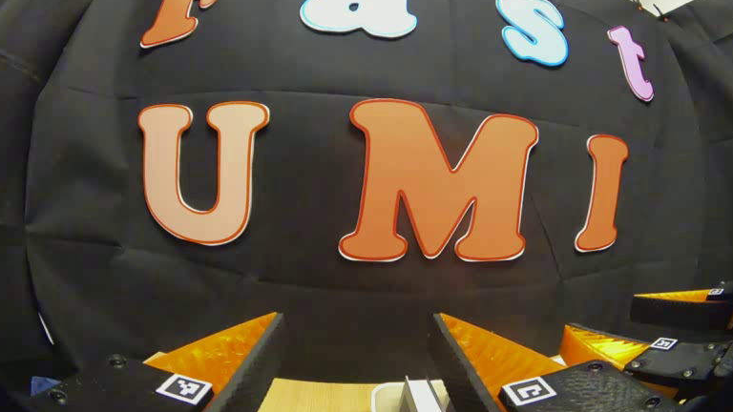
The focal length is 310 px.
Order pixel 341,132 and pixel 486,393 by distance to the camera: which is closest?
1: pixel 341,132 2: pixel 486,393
2
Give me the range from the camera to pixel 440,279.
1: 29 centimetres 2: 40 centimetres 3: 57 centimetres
3
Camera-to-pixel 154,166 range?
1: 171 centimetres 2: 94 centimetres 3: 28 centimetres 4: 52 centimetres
4
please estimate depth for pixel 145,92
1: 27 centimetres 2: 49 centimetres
2
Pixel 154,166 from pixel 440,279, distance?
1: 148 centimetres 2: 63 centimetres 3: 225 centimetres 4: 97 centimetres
2
